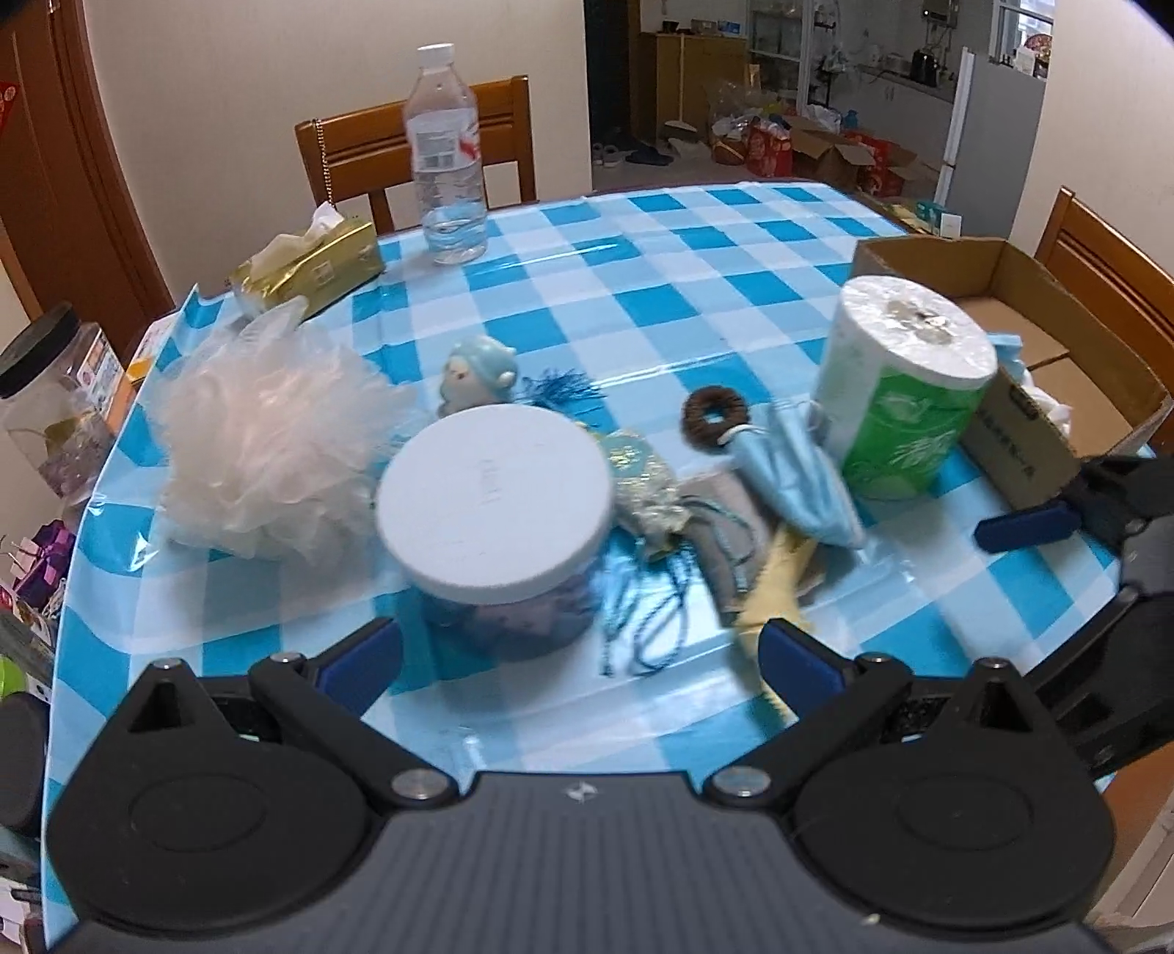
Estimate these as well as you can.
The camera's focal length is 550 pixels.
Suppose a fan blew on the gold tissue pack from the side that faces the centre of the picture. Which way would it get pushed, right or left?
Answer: left
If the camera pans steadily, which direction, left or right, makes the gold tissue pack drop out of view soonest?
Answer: right
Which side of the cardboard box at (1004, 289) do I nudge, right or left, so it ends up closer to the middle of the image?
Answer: right
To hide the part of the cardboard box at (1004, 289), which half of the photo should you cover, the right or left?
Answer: right
